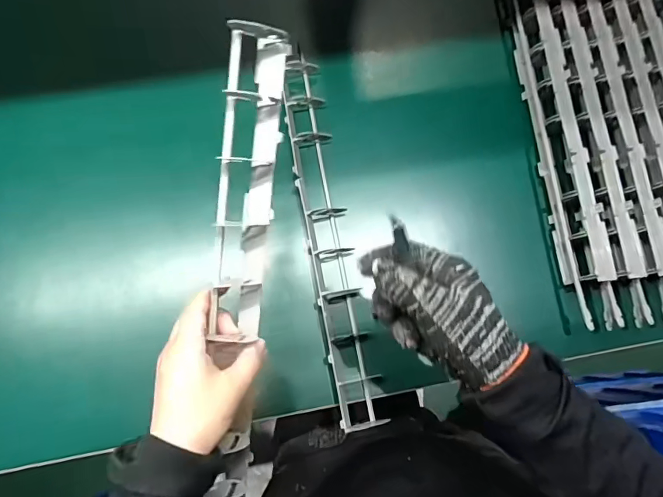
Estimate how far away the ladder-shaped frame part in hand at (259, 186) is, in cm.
35.1
